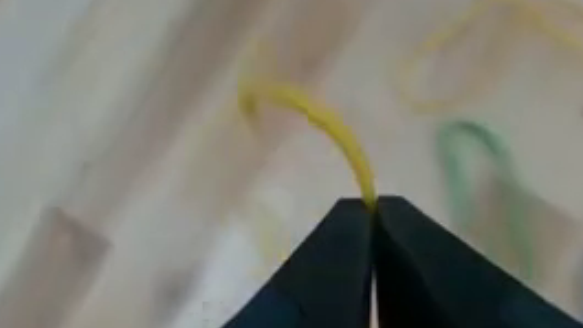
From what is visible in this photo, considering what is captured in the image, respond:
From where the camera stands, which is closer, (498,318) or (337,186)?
(498,318)

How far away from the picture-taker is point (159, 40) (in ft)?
1.187

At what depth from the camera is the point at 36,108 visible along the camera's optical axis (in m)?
0.358

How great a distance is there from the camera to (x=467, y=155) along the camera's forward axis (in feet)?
1.088

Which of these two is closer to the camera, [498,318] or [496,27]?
[498,318]

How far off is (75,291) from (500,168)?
7.98 inches

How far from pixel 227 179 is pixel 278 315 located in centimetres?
27.1

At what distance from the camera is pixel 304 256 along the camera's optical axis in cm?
8.4

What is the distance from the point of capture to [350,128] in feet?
1.117

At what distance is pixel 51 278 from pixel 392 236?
0.276m

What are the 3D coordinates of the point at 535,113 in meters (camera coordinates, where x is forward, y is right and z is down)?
(0.334, 0.116, -0.024)

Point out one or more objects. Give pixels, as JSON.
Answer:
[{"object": "thin yellow band", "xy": [326, 122]}]

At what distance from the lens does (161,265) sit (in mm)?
332

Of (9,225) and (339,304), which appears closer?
(339,304)

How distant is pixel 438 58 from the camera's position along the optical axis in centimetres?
34.5

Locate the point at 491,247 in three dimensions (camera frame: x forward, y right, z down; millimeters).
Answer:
(320, 90, 37)

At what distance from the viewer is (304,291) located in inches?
2.96

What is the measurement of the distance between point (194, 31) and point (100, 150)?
0.076 meters
